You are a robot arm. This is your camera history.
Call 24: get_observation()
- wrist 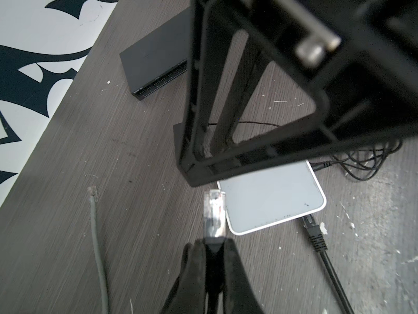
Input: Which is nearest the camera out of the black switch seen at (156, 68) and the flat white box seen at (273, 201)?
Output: Should be the flat white box.
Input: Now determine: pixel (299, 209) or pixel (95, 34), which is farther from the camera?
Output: I think pixel (95, 34).
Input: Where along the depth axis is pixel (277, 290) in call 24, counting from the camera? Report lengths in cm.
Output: It's about 18.6 cm away.
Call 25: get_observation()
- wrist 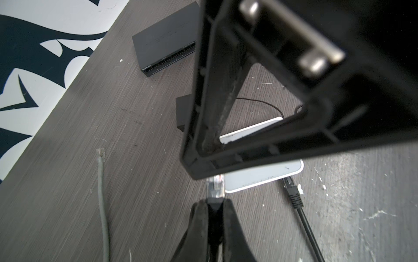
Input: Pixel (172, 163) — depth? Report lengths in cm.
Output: About 23.2 cm from the camera.
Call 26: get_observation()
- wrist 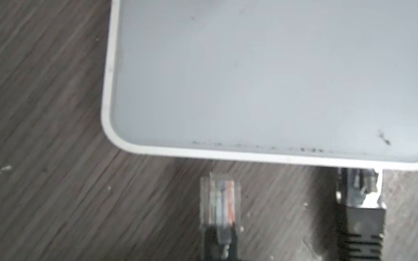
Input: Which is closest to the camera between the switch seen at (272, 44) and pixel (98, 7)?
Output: Going with the switch seen at (272, 44).
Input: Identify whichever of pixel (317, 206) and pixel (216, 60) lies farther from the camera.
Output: Pixel (317, 206) is more distant.
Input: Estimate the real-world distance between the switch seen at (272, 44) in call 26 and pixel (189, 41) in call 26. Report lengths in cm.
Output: My estimate is 2.5 cm.
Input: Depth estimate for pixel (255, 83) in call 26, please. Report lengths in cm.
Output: Depth: 9.4 cm.
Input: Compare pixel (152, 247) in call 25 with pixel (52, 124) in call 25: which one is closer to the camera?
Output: It looks like pixel (152, 247) in call 25 is nearer.
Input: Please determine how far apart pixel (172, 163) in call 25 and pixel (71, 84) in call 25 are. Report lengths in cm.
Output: Roughly 34.0 cm in a straight line.
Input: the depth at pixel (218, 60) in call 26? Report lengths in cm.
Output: Somewhere near 9.4 cm.
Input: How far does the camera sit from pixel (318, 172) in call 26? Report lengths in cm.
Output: About 11.5 cm.
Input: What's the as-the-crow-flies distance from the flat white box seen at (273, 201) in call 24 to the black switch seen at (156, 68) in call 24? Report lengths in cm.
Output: Approximately 26.3 cm.
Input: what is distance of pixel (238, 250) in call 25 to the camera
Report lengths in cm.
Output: About 5.8 cm.
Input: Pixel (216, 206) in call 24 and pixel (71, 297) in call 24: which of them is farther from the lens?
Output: Pixel (71, 297) in call 24 lies farther out.
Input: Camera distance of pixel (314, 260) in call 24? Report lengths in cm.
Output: Roughly 18.4 cm.
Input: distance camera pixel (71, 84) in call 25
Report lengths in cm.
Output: Roughly 35.5 cm from the viewpoint.
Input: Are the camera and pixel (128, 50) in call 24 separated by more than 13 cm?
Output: Yes
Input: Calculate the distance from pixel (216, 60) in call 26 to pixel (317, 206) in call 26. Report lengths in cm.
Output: Looks like 6.1 cm.
